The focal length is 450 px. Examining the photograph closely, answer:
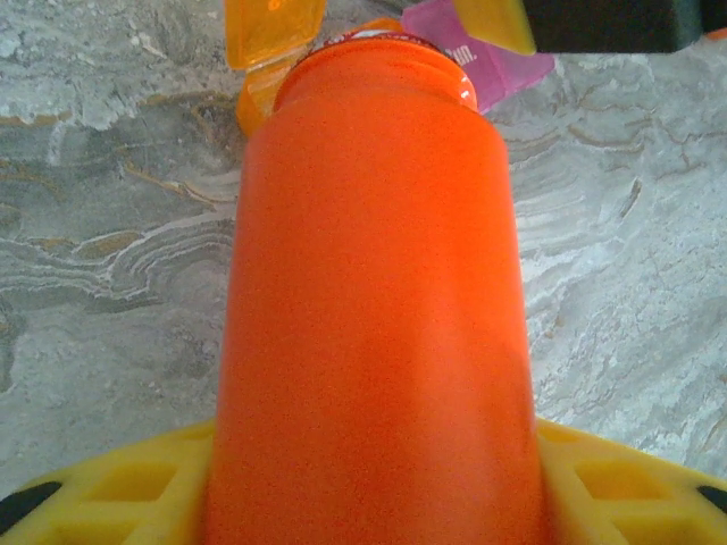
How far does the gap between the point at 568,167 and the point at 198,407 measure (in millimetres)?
176

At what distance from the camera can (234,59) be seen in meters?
0.11

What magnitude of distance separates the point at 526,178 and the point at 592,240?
0.148ft

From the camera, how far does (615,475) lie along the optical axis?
65 millimetres

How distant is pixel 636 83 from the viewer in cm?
22.2

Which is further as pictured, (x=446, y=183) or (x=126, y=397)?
(x=126, y=397)

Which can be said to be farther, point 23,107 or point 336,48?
point 23,107

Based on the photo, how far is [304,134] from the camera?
2.63 inches

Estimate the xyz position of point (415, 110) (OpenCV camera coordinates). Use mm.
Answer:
(7, -25, 67)

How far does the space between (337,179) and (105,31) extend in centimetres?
10.7

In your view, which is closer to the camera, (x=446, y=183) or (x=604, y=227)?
(x=446, y=183)

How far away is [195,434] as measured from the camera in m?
0.07

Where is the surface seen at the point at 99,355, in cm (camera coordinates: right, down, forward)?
(-7.2, 2.2, 11.8)

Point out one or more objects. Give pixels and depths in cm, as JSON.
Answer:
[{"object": "orange bottle", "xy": [375, 285], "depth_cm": 5.8}]

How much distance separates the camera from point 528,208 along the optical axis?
7.31 inches

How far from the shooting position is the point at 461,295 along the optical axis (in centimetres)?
6.1

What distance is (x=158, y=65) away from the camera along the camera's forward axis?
129 mm

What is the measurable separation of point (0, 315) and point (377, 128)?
0.354ft
